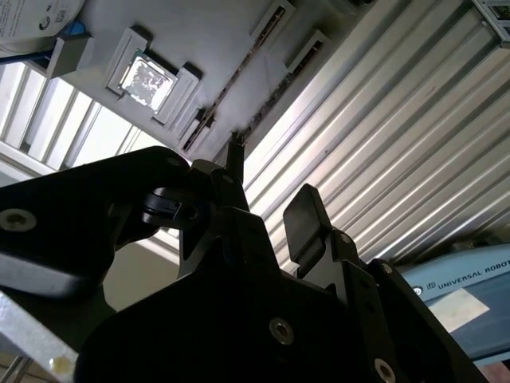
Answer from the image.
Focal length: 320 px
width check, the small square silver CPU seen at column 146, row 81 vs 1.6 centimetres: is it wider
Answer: yes
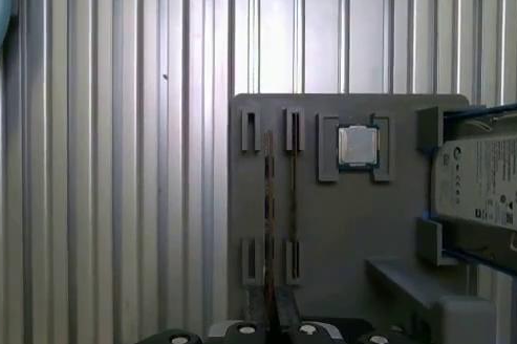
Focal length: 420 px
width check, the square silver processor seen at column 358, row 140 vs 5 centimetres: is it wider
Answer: no
